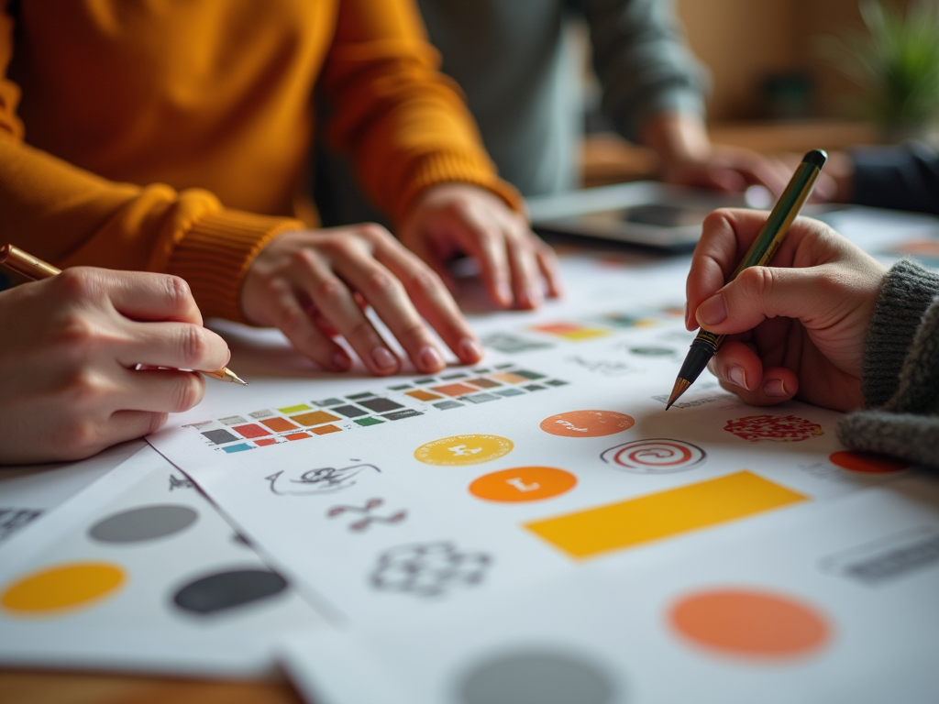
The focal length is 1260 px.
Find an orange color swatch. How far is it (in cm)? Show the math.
Location: (749, 623)
Edges: (670, 614), (828, 632)
Size in pixels = √((828 - 670)² + (632 - 614)²) = 159 px
Actual size ≈ 5.2 cm
Depth = focal length × actual size / size in pixels = 1260 × 5.2 / 159 = 41.2 cm
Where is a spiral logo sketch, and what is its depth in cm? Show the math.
Location: (655, 456)
Edges: (600, 456), (706, 456)
Size in pixels = 706 - 600 = 106 px
Actual size ≈ 4.5 cm
Depth = focal length × actual size / size in pixels = 1260 × 4.5 / 106 = 53.5 cm
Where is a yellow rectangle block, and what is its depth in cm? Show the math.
Location: (663, 515)
Edges: (534, 533), (804, 496)
Size in pixels = √((804 - 534)² + (533 - 496)²) = 273 px
Actual size ≈ 10.3 cm
Depth = focal length × actual size / size in pixels = 1260 × 10.3 / 273 = 47.5 cm
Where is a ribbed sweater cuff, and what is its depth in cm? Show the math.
Location: (224, 258)
Edges: (193, 294), (259, 215)
Size in pixels = √((259 - 193)² + (294 - 215)²) = 103 px
Actual size ≈ 5.8 cm
Depth = focal length × actual size / size in pixels = 1260 × 5.8 / 103 = 71.0 cm
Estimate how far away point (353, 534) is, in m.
0.47
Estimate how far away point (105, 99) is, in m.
0.83
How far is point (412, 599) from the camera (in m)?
0.42
